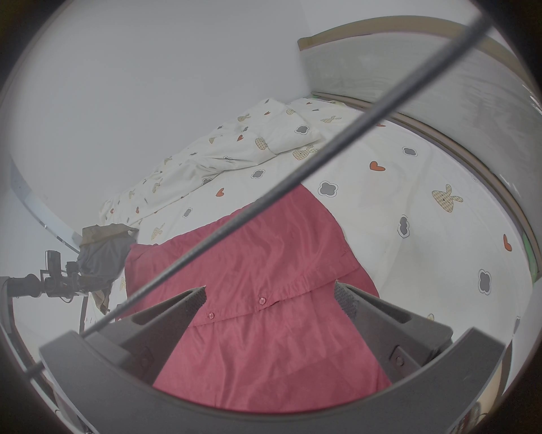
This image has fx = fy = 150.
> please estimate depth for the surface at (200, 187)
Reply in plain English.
55.3 centimeters, roughly.
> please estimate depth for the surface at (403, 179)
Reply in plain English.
25.4 centimeters, roughly.
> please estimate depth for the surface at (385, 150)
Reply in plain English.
32.3 centimeters, roughly.
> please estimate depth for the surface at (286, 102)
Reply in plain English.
85.4 centimeters, roughly.
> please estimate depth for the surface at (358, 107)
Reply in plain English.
53.8 centimeters, roughly.
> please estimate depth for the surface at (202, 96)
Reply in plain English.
68.5 centimeters, roughly.
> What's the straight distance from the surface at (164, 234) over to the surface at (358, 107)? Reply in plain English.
~100.8 centimeters
